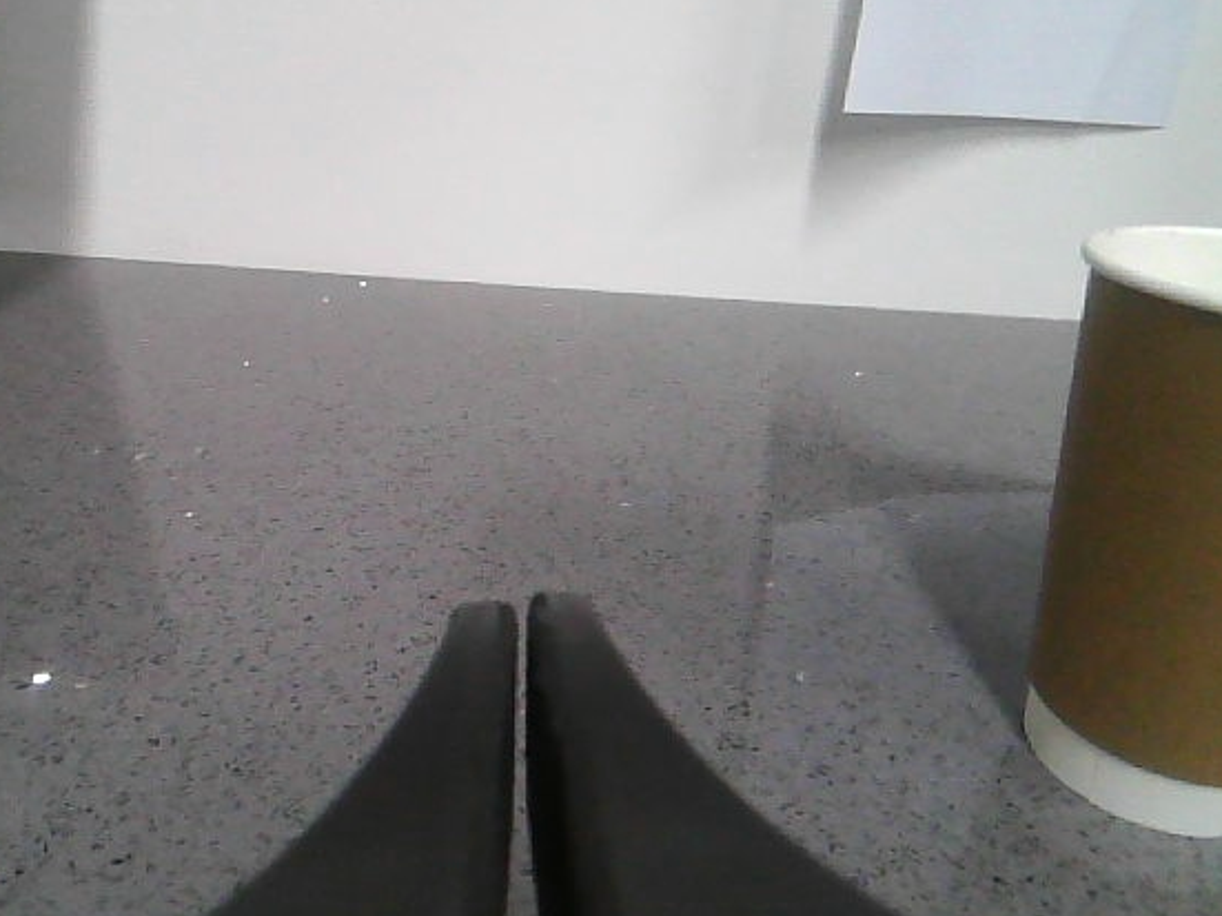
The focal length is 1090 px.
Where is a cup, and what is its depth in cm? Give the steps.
Position in the image: (1149, 533)
Opposite edges: (1135, 227), (1135, 821)
Apparent size = 821 - 227 = 594 px
True size ≈ 15.0 cm
Depth = focal length * true size / apparent size = 1090 * 15.0 / 594 = 27.5 cm
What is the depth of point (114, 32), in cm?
63.0
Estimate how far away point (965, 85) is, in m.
0.582
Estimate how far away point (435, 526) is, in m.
0.379
